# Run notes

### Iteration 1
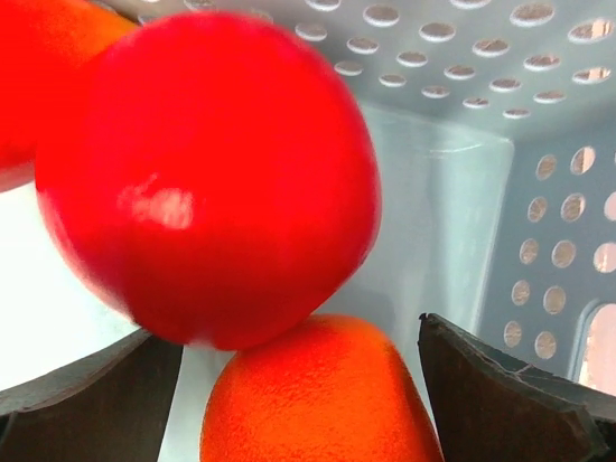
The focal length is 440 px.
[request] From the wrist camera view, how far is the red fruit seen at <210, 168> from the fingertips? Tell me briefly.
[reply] Close to 80 millimeters.

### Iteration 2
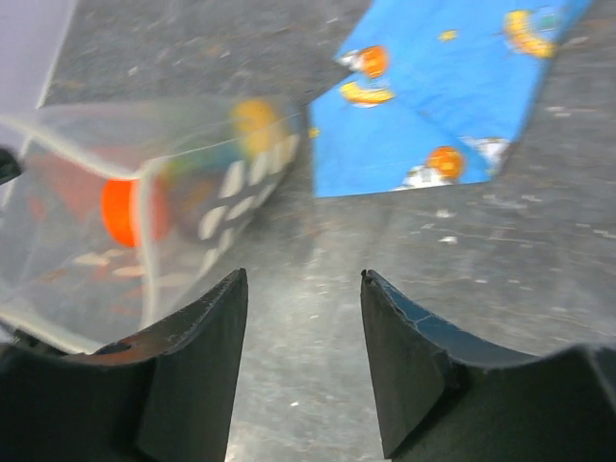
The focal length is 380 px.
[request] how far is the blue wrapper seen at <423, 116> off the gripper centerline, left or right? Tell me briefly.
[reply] 112 millimeters to the right or so.

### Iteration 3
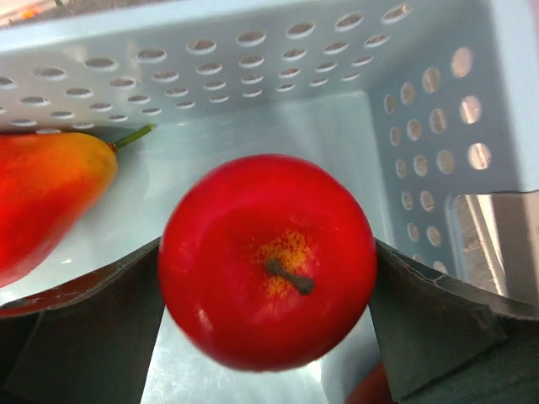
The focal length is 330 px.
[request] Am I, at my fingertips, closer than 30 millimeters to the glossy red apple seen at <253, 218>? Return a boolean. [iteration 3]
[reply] false
